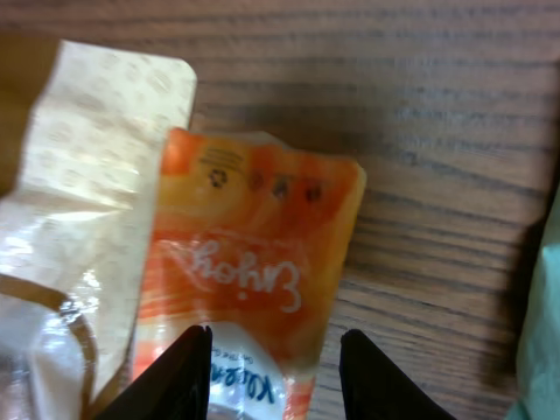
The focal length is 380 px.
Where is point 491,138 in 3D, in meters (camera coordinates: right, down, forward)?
(0.059, -0.020, 0.105)

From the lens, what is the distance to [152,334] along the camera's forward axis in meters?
0.103

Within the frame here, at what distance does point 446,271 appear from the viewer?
113 mm

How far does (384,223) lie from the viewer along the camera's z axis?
0.373 ft

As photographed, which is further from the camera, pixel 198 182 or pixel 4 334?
pixel 4 334

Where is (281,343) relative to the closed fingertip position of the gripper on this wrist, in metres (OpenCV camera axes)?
(0.001, 0.000, 0.002)

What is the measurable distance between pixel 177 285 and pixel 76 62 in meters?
0.078

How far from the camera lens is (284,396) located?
10.1 cm

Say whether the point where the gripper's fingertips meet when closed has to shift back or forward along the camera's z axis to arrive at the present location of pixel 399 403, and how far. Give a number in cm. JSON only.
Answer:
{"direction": "back", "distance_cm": 3.5}

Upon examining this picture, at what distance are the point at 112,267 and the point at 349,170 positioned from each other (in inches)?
3.11

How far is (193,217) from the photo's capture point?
0.095 meters

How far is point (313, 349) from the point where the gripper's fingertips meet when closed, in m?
0.010

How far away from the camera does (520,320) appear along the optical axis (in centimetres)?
11.2

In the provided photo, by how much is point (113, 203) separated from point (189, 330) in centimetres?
4.6

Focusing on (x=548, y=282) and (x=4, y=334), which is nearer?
(x=548, y=282)

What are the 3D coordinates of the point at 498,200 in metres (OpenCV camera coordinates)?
(0.062, -0.003, 0.107)

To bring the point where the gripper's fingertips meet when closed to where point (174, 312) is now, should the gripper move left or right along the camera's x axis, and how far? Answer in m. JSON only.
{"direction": "left", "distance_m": 0.028}

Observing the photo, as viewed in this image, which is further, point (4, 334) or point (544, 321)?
point (4, 334)

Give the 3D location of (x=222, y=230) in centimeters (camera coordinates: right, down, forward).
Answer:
(-1.4, 0.5, 9.4)

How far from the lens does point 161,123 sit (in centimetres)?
11.5

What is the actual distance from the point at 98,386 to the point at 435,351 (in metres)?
0.117

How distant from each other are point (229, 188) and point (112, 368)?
0.089 meters

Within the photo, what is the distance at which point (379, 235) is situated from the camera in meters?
0.115

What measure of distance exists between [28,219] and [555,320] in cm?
14.0

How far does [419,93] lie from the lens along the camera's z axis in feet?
0.349
